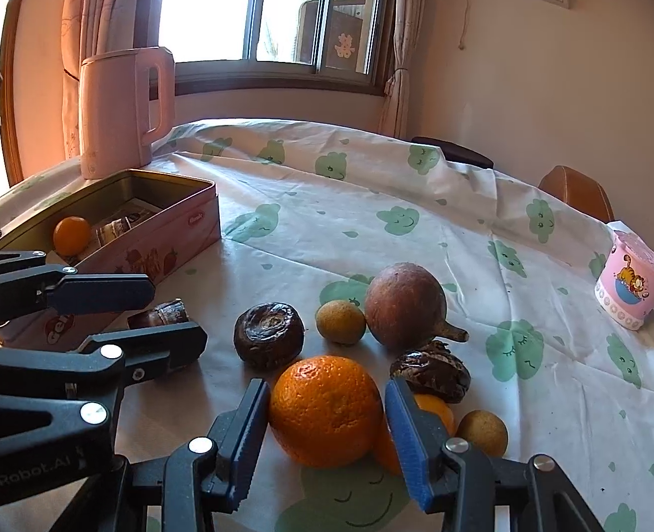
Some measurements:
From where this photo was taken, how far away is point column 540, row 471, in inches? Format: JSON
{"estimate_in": 2.0}
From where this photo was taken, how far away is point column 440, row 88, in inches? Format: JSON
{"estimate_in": 80.4}
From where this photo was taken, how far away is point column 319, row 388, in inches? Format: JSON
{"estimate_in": 4.0}
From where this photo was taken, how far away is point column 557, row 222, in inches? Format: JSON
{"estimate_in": 12.4}
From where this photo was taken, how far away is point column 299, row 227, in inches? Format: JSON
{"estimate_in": 10.7}
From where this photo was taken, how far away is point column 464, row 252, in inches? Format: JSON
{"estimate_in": 10.7}
